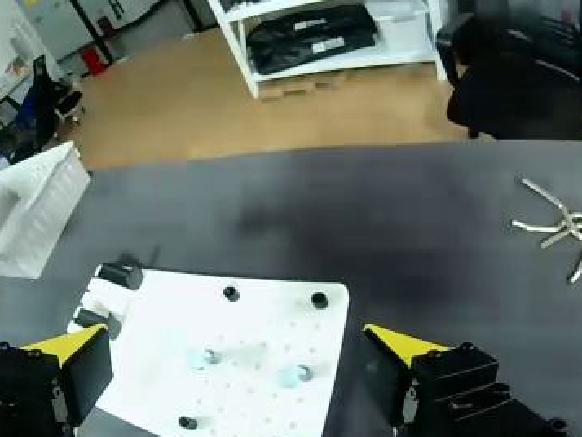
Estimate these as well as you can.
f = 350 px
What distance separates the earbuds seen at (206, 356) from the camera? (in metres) The earbuds seen at (206, 356) sits 0.260 metres from the camera.
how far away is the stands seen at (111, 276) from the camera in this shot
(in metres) The camera is separated from the stands seen at (111, 276) by 0.333 metres.
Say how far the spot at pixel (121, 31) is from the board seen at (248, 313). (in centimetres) The distance from the spot at pixel (121, 31) to the board seen at (248, 313) is 467.0 centimetres.
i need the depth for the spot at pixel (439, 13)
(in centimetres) The camera sees the spot at pixel (439, 13) at a depth of 140.1 centimetres.
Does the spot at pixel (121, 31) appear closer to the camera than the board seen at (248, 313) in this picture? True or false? false
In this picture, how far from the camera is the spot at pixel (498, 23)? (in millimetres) The estimated depth of the spot at pixel (498, 23) from the camera is 887 millimetres.
